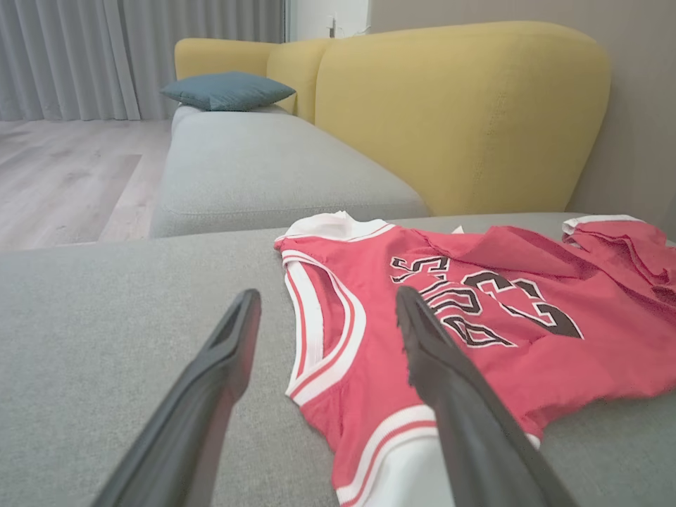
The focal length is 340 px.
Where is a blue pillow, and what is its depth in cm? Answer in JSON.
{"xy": [227, 90], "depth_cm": 152.8}
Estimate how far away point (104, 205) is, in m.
1.40
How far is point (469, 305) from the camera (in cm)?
29.0
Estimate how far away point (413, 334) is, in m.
0.09
